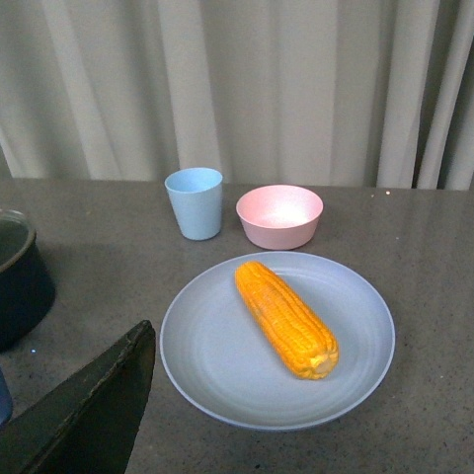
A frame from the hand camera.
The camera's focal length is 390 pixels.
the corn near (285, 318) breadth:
0.048 m
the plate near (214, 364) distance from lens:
0.373 m
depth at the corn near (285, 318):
0.361 m
